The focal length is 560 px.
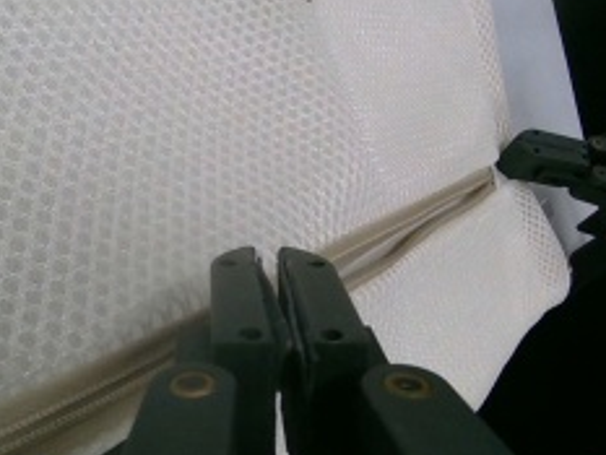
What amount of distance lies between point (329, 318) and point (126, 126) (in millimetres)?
82

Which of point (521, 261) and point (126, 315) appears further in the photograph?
point (521, 261)

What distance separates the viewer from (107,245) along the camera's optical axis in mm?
123

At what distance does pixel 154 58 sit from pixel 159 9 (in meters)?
0.016

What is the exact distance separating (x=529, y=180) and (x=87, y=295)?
0.932 feet

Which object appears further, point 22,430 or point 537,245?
point 537,245

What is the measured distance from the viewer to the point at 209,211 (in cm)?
16.0

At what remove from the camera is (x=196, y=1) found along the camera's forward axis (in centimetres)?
17.1

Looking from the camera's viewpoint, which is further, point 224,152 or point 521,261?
point 521,261

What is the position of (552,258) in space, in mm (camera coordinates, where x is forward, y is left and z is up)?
(349, -141, -19)

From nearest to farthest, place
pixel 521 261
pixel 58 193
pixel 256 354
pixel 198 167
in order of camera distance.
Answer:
pixel 256 354 < pixel 58 193 < pixel 198 167 < pixel 521 261

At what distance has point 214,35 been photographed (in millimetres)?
175

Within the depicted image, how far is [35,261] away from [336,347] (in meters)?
0.062

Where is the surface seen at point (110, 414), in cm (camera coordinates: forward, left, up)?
(11.1, 4.0, -3.9)

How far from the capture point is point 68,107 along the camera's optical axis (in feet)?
0.399

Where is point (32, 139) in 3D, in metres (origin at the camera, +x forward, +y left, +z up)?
(0.109, 0.055, 0.018)

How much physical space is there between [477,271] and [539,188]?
104 mm

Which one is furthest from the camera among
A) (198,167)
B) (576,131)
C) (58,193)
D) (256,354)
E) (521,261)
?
(576,131)

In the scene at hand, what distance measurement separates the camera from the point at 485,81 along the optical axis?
1.058 ft

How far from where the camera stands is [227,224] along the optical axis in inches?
6.47

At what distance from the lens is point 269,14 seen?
7.68 inches

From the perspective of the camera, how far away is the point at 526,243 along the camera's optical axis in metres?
0.326

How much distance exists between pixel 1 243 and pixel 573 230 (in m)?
0.383
